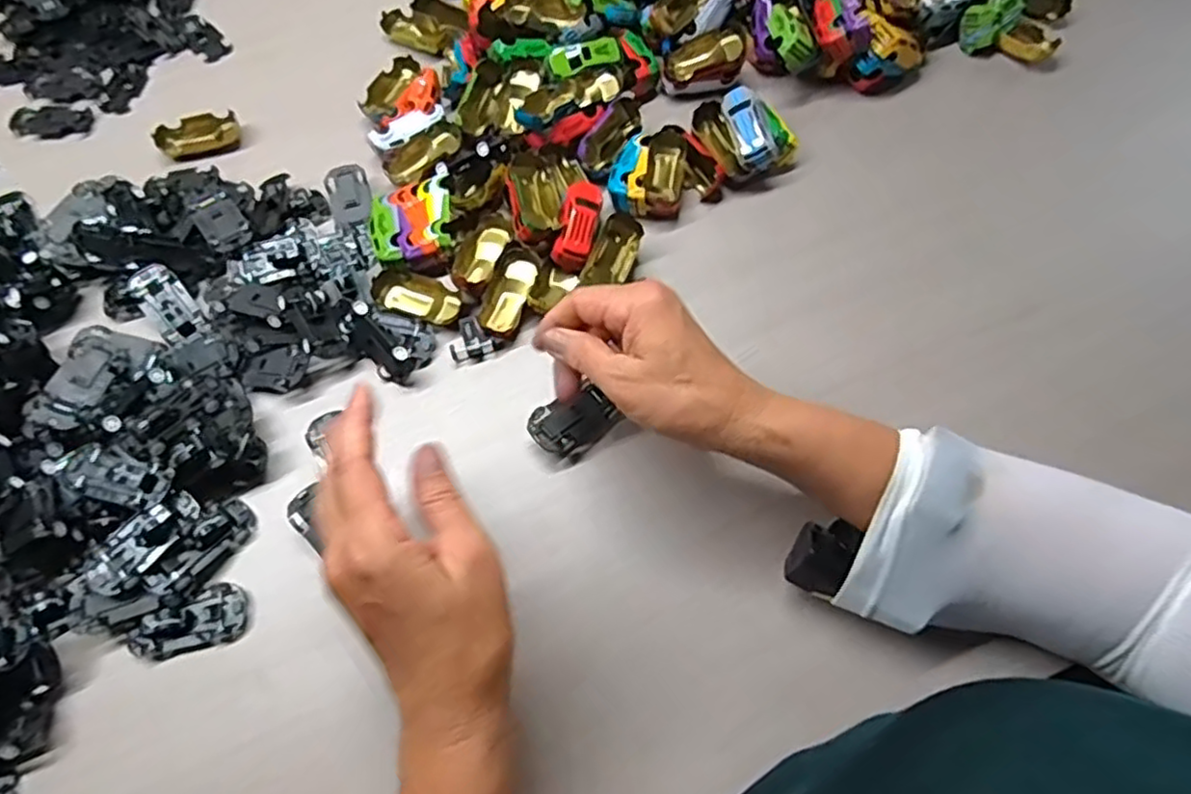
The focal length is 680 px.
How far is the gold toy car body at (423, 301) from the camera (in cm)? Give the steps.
Opposite edges: (373, 281), (463, 310)
Physical size ≈ 6.6 cm
Size in the image = sqrt((463 - 373)^2 + (310 - 281)^2) = 95 px
Distance = focal length * physical size / size in the image = 680 * 6.6 / 95 = 47.2 cm
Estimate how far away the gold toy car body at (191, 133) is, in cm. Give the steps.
Opposite edges: (155, 145), (241, 128)
Physical size ≈ 7.1 cm
Size in the image = sqrt((241 - 155)^2 + (145 - 128)^2) = 88 px
Distance = focal length * physical size / size in the image = 680 * 7.1 / 88 = 54.9 cm
